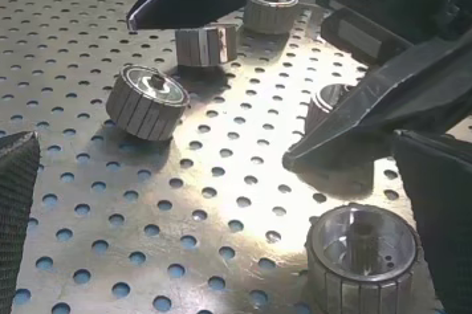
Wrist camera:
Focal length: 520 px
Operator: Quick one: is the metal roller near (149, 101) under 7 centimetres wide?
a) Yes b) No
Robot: a
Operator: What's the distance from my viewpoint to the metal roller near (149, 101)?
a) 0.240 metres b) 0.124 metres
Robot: a
